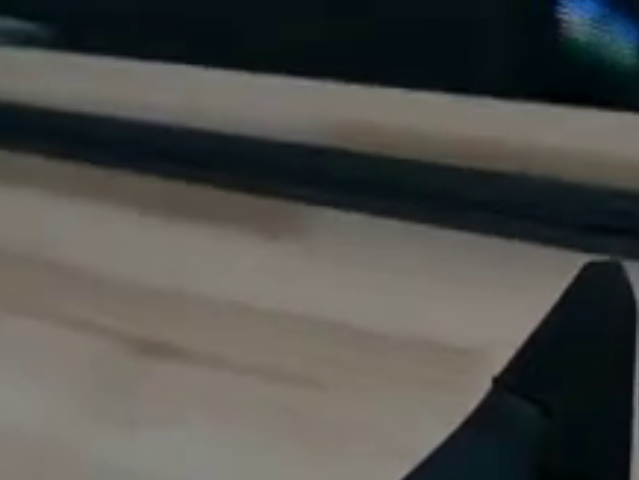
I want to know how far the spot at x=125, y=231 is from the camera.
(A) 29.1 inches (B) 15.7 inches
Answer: (B) 15.7 inches
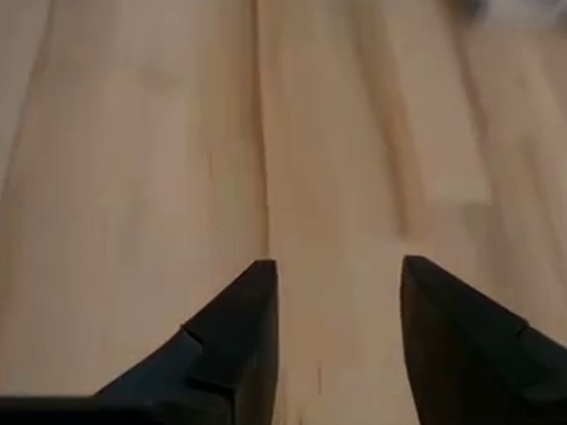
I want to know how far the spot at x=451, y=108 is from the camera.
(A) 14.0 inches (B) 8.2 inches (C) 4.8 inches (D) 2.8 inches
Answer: (A) 14.0 inches
